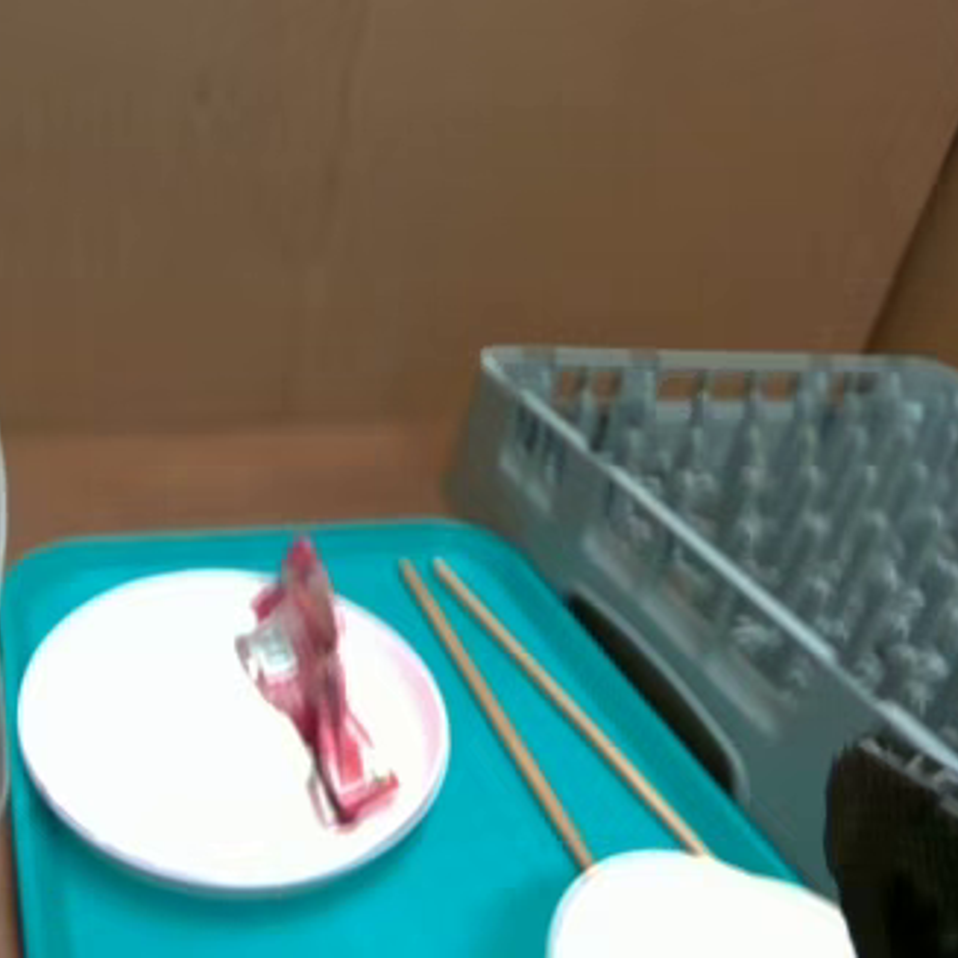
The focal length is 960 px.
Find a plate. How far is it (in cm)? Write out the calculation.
Pixel: (162, 754)
Endpoints: (19, 732), (446, 732)
Apparent size = 446 - 19 = 427 px
True size ≈ 18.3 cm
Distance from the camera = focal length * true size / apparent size = 960 * 18.3 / 427 = 41.1 cm
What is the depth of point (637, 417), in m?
0.734
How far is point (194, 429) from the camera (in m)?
0.691
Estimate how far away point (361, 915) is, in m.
0.361
